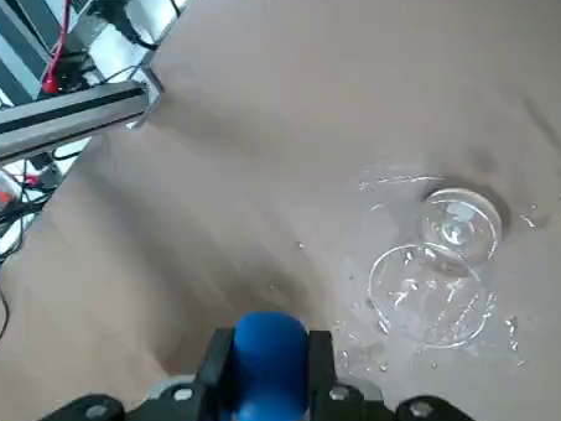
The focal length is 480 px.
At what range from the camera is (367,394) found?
0.108m

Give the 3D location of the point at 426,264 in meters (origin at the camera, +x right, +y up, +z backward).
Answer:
(0.150, -0.055, -0.488)

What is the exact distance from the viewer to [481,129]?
407 millimetres

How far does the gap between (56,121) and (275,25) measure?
237mm

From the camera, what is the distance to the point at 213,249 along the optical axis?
2.088 ft

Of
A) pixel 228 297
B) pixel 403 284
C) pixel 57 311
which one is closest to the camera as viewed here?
pixel 403 284

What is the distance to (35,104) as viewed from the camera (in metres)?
0.474

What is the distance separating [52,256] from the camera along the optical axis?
84.5 centimetres

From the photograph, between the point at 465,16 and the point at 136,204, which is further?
the point at 136,204

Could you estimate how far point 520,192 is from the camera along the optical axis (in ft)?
1.351

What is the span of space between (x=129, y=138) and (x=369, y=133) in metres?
0.332

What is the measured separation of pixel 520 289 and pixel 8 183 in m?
0.791

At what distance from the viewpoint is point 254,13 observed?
0.470 meters

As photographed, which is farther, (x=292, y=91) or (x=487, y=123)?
(x=292, y=91)

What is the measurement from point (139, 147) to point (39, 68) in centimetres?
15.1

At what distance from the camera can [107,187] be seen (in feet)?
2.284

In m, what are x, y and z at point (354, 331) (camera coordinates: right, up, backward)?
(0.088, -0.142, -0.572)
